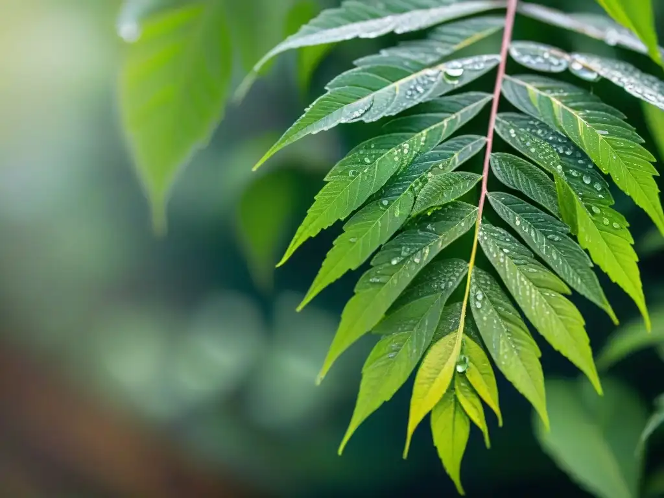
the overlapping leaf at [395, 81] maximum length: 8 centimeters
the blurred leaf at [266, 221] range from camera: 31 centimeters
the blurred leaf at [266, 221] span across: 2 centimeters
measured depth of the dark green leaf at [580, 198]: 17 centimeters
